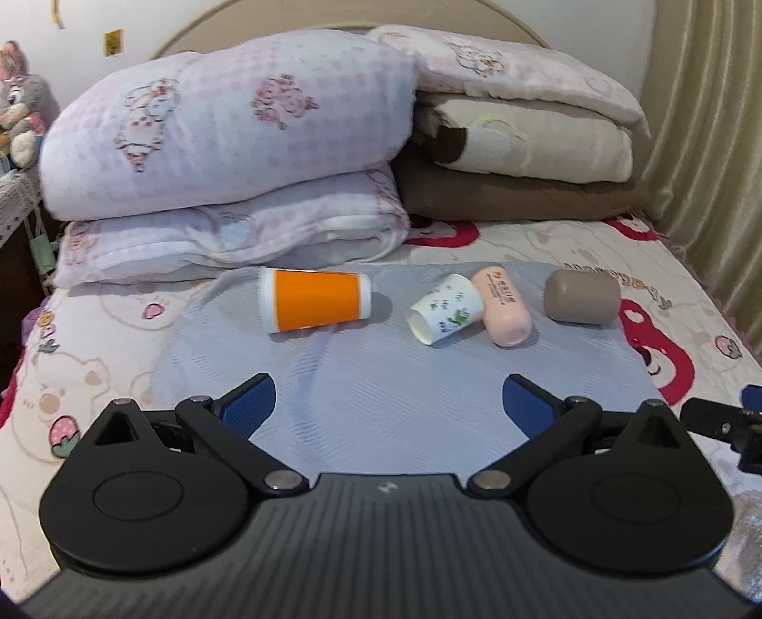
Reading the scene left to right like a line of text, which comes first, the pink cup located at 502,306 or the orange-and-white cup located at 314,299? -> the orange-and-white cup
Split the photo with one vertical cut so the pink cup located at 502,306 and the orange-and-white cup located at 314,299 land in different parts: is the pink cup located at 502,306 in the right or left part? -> right
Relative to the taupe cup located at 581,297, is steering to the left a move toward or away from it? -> away from
